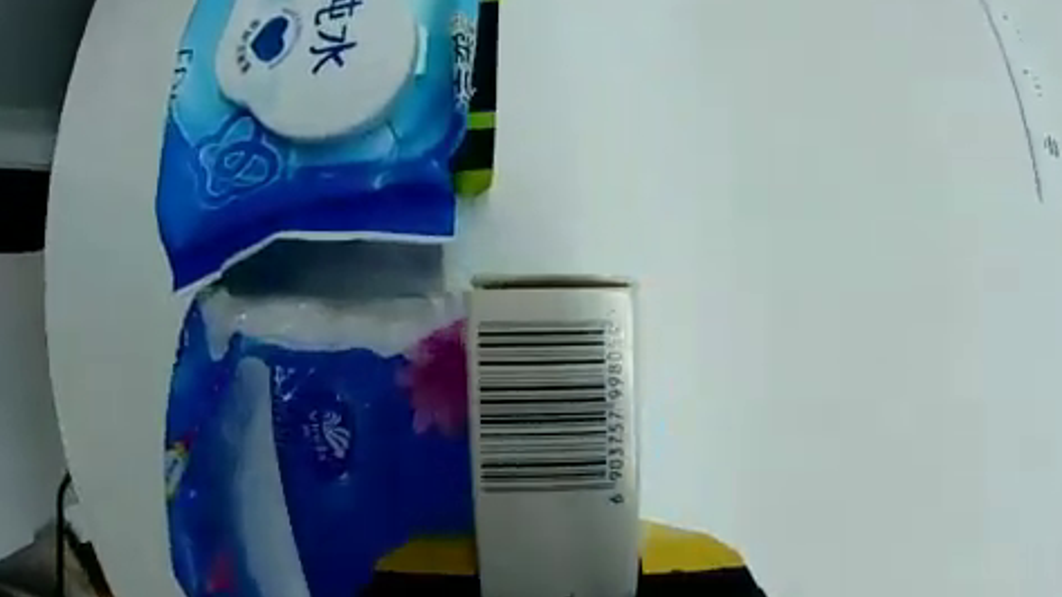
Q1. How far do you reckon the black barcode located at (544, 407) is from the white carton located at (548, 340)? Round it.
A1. 1 cm

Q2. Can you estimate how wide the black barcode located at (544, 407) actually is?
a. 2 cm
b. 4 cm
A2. a

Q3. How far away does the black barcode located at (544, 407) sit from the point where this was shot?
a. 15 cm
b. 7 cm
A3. b

